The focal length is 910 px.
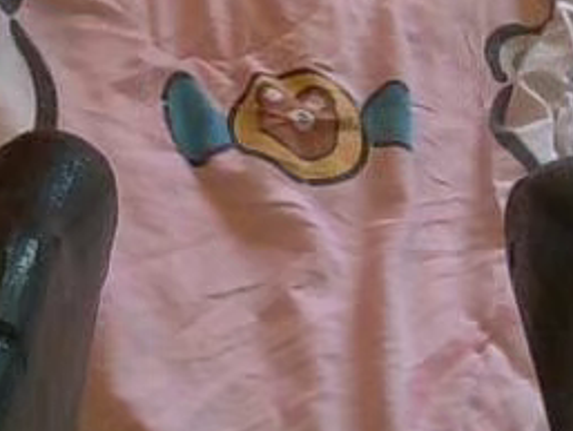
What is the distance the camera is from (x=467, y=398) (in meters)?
0.39

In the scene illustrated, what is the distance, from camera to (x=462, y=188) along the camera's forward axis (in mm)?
469

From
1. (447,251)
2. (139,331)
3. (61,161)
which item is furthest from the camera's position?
(447,251)

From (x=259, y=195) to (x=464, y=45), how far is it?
7.20 inches

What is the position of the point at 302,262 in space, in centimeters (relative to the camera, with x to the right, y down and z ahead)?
(0.7, 2.1, 41.6)

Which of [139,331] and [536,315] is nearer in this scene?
[536,315]

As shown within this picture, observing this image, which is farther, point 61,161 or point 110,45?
point 110,45

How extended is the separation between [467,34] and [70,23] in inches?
9.41

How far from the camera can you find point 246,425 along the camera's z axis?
355 mm

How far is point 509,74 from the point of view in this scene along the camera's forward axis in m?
0.53

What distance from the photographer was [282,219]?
42.6 cm

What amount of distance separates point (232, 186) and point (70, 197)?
0.34 meters

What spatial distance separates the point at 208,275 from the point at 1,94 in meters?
0.13

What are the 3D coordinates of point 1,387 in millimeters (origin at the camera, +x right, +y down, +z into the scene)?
(-20, 12, 63)

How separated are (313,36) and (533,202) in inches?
16.15

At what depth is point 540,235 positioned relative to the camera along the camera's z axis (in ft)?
0.32

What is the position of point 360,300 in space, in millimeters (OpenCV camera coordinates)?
(33, 38, 410)

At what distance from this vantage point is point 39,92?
414 millimetres

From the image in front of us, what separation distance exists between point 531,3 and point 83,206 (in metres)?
0.52

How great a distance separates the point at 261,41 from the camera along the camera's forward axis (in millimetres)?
491

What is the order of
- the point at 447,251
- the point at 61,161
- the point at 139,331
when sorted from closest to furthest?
the point at 61,161 → the point at 139,331 → the point at 447,251

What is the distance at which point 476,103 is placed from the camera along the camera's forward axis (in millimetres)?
510

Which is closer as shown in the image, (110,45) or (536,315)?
(536,315)
